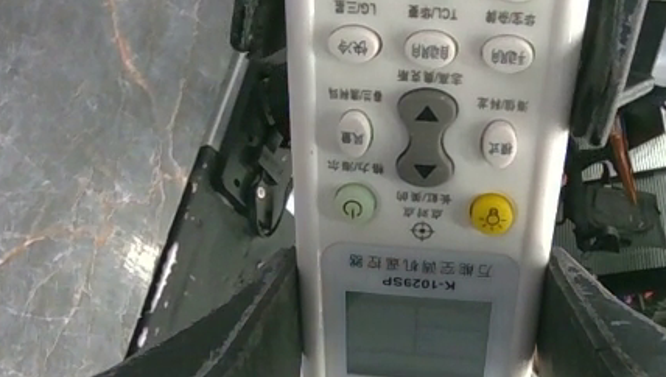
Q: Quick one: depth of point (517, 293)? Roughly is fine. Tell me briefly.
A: The photo places point (517, 293) at a depth of 0.12 metres.
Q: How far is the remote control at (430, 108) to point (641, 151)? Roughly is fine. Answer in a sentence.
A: The segment joining the remote control at (430, 108) and point (641, 151) has a length of 4.13 metres.
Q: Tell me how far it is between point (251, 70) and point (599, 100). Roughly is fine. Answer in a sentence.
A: A straight line from point (251, 70) to point (599, 100) would be 0.44 metres long.
